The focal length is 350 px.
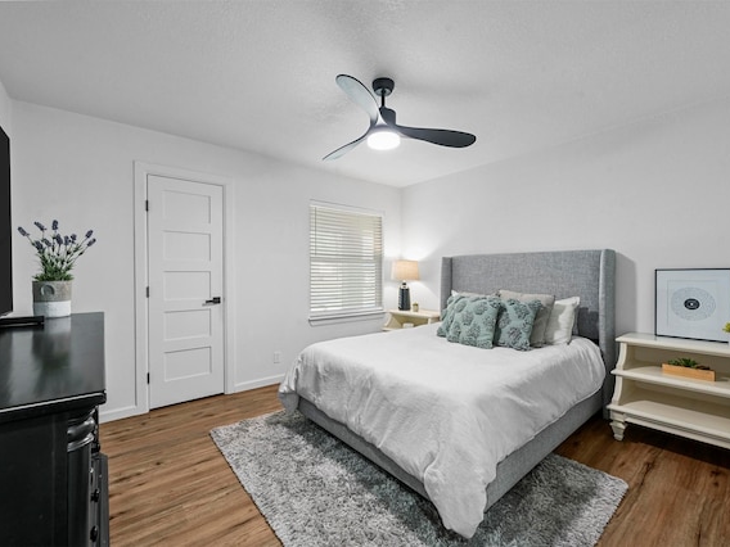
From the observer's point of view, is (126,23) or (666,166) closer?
(126,23)

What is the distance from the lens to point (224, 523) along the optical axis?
5.79ft

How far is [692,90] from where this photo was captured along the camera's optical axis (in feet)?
7.64

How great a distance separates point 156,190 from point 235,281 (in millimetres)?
1065

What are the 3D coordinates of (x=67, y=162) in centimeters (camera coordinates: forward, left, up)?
(279, 229, 86)

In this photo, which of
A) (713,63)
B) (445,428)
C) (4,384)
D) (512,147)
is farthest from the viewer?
(512,147)

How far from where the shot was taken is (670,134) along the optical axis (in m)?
2.66

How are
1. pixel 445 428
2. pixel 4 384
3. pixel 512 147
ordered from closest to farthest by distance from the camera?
pixel 4 384
pixel 445 428
pixel 512 147

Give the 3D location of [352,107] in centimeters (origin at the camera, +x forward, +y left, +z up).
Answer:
(262, 9, 124)

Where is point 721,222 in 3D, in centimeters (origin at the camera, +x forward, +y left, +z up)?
(243, -256, 36)

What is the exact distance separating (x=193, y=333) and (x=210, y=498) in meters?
1.75

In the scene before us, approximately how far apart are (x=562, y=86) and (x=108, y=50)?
2.76 meters

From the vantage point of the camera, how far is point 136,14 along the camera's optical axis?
68.1 inches

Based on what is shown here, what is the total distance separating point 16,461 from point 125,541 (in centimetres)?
132

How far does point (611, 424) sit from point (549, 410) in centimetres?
91

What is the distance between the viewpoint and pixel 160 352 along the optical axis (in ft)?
10.5

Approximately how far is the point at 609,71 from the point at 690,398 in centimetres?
241

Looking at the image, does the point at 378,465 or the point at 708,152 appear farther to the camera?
the point at 708,152

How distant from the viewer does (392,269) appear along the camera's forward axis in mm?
4712

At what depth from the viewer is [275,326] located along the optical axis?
3.86 m

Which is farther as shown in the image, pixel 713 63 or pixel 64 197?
pixel 64 197

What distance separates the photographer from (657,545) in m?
1.54

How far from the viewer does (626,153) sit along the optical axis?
288 centimetres
